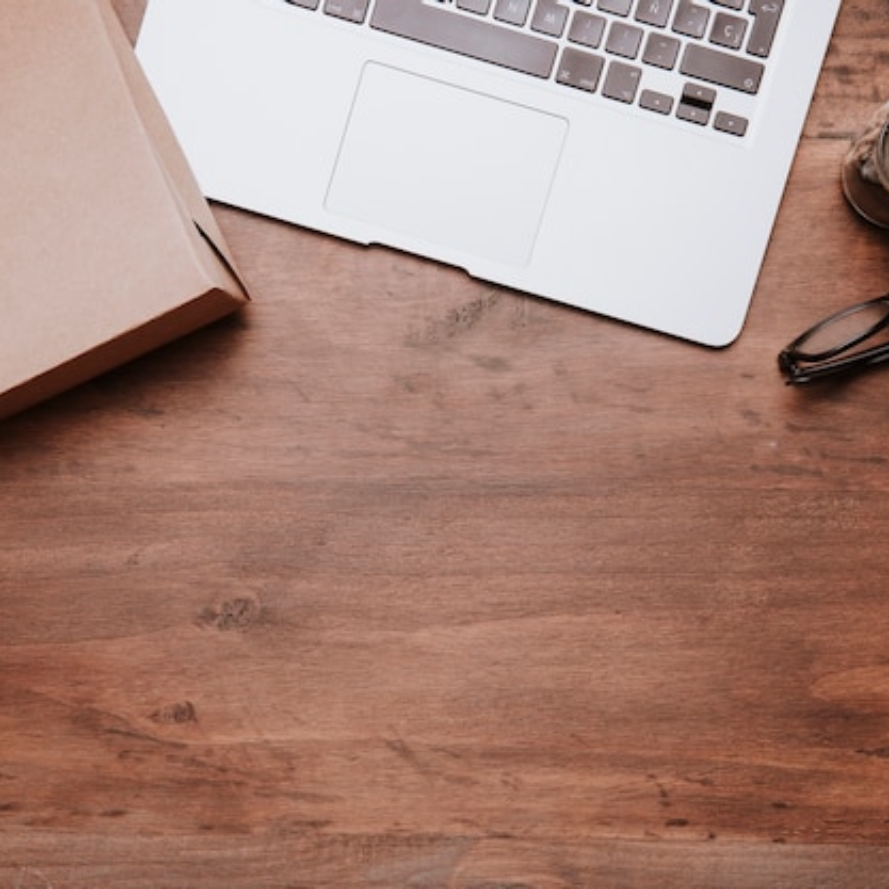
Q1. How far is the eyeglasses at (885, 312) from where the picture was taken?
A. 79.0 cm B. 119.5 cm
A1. A

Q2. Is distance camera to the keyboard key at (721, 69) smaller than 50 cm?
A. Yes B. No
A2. B

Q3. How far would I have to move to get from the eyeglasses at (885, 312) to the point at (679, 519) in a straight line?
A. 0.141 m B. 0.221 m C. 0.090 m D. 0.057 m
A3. A

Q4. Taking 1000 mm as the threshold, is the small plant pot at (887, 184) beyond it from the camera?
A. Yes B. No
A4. B

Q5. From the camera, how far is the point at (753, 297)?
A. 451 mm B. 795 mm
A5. B

